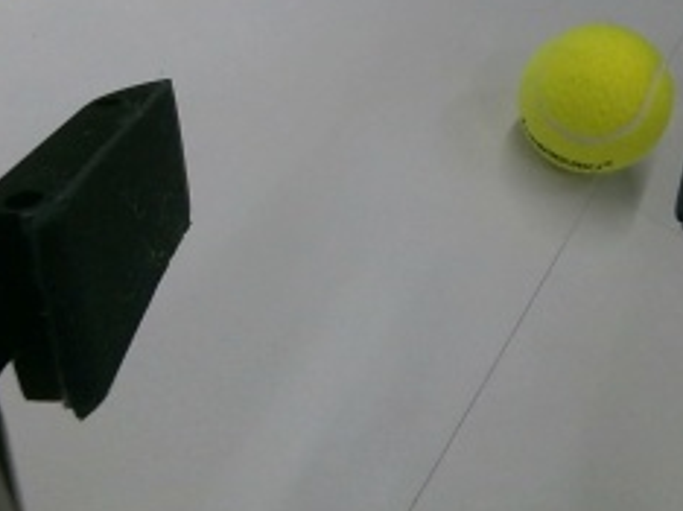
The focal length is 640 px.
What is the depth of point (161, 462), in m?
0.19
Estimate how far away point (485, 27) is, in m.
0.36
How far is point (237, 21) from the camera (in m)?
0.33
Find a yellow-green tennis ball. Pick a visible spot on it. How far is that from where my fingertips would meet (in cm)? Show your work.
Where the fingertips would meet: pixel (421, 145), depth ≈ 10.8 cm
Yellow-green tennis ball: pixel (596, 80), depth ≈ 25.9 cm
Ahead = object depth - fingertip depth = 25.9 - 10.8 = 15.1 cm
Right of the fingertips ≈ 7.8 cm
Down from the fingertips ≈ -3.3 cm
Straight-line distance = √(ahead² + right² + down²) = √(15.1² + 7.8² + (-3.3)²) = 17.3 cm
